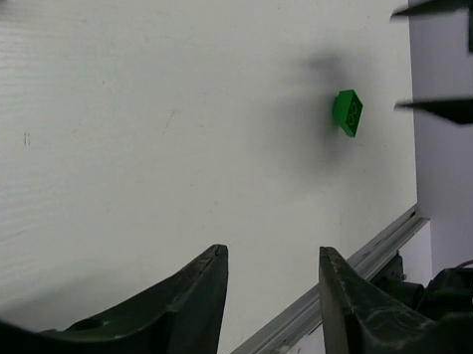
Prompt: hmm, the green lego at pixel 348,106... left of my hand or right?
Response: right

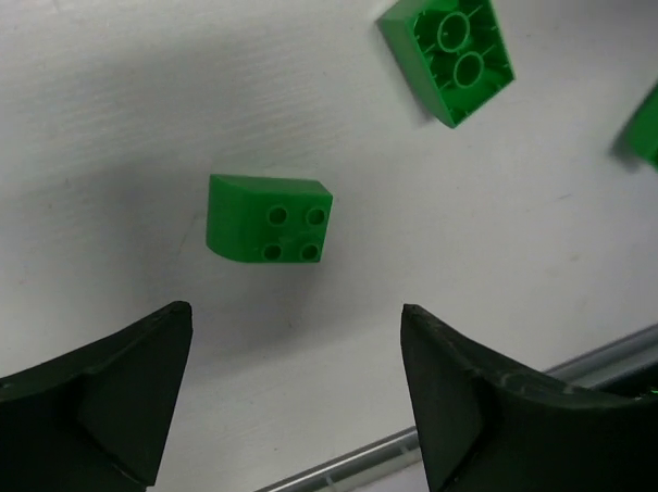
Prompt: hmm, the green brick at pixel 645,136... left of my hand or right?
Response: right

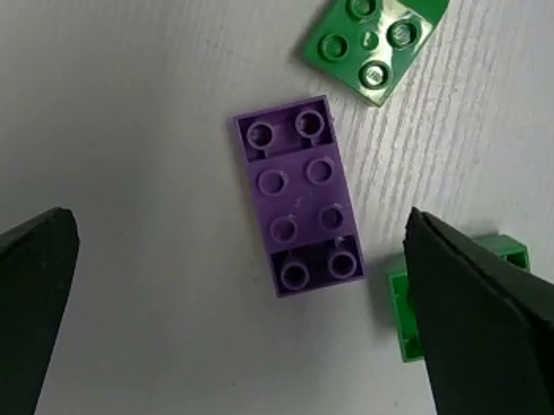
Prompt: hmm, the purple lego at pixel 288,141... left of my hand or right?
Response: right

